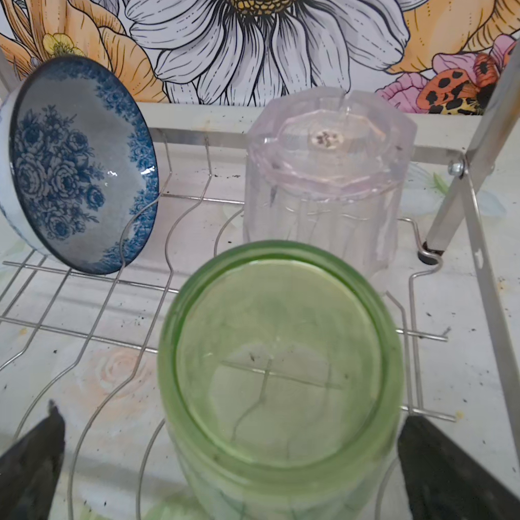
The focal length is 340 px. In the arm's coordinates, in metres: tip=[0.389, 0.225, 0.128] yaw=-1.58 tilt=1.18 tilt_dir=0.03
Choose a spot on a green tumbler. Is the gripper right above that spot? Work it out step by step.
Green tumbler: at (308, 422)
Spot straight below the gripper: (228, 436)
Gap right in the picture ≈ 0.020 m
Gap up in the picture ≈ -0.002 m
Picture right, in the arm's axes = (cos(yaw), sin(yaw)) = (cos(-1.58), sin(-1.58)) = (-0.009, -1.000)
Picture up, in the arm's axes = (-sin(yaw), cos(yaw)) = (1.000, -0.009)
Move = gap right · picture right + gap up · picture up = 0.020 · (-0.009, -1.000) + (-0.002) · (1.000, -0.009) = (-0.002, -0.020) m
Target = tip + move = (0.389, 0.225) + (-0.002, -0.020) = (0.387, 0.205) m
Length of the move = √((-0.002)² + (-0.020)²) = 0.02010 m
Lined up (within 0.02 m)? 0.02010 ≥ 0.02, so no
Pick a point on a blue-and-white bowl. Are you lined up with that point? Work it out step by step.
Blue-and-white bowl: at (73, 158)
Spot straight below the gripper: (228, 436)
Gap right in the picture ≈ -0.113 m
Gap up in the picture ≈ 0.175 m
Picture right, in the arm's axes = (cos(yaw), sin(yaw)) = (cos(-1.58), sin(-1.58)) = (-0.009, -1.000)
Picture up, in the arm's axes = (-sin(yaw), cos(yaw)) = (1.000, -0.009)
Move = gap right · picture right + gap up · picture up = -0.113 · (-0.009, -1.000) + 0.175 · (1.000, -0.009) = (0.176, 0.111) m
Target = tip + move = (0.389, 0.225) + (0.176, 0.111) = (0.565, 0.336) m
Length of the move = √(0.176² + 0.111²) = 0.208 m
Lined up (within 0.02 m)? 0.208 ≥ 0.02, so no
